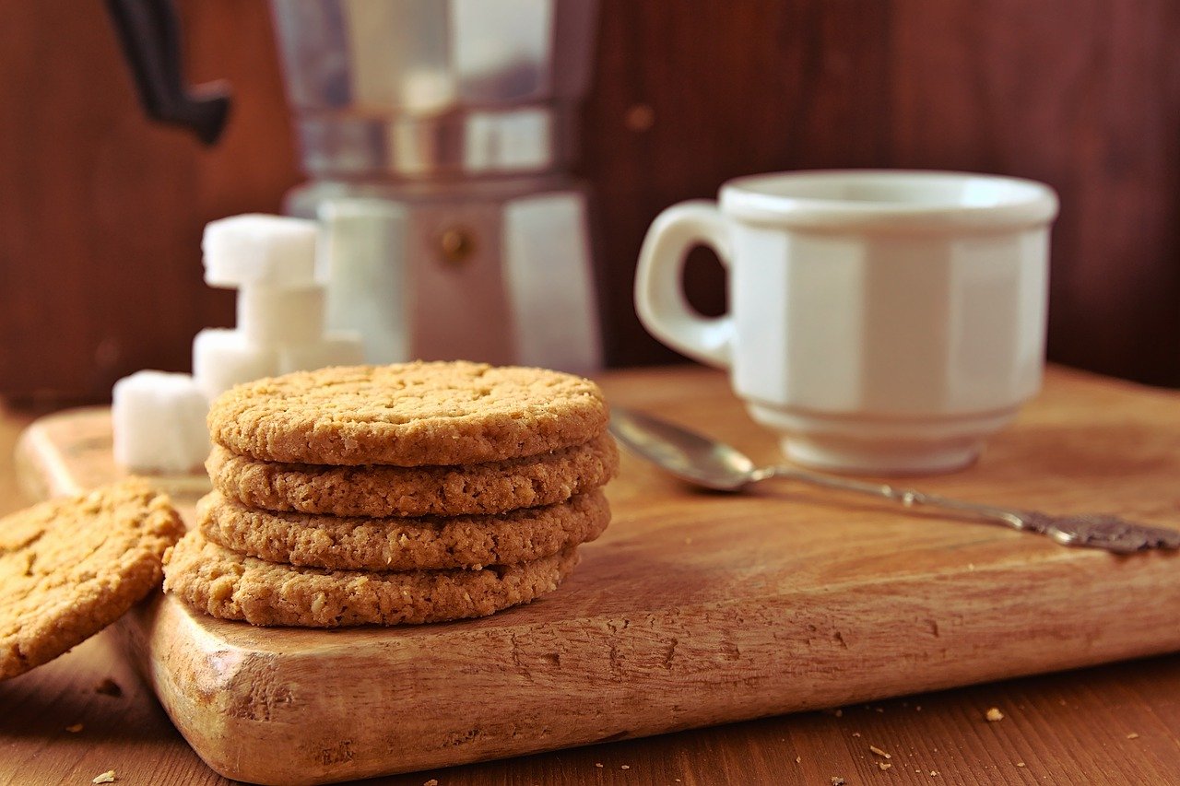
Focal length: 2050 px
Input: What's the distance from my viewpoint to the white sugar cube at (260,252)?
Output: Its depth is about 0.46 m.
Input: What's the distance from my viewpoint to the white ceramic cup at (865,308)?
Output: Its depth is about 0.46 m.
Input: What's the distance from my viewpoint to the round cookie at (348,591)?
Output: Its depth is about 0.37 m.
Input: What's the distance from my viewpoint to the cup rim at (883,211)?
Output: Its depth is about 0.45 m.
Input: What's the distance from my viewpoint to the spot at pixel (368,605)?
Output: Its depth is about 0.37 m.
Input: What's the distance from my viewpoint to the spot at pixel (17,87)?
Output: Its depth is about 0.59 m.
